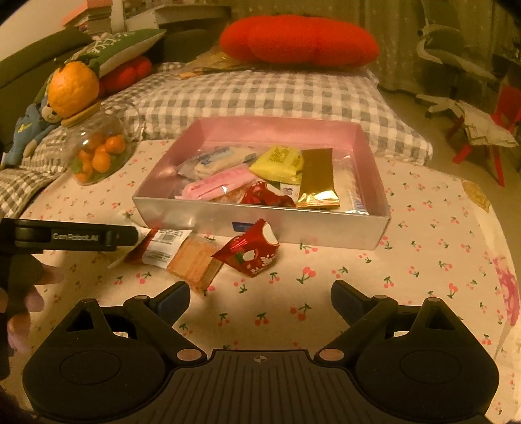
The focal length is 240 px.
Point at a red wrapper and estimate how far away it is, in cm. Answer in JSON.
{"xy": [250, 252], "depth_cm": 18.0}
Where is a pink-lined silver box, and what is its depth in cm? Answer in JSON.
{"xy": [331, 228], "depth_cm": 20.7}
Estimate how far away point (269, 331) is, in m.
0.175
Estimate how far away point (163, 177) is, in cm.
27.8
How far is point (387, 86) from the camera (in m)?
1.497
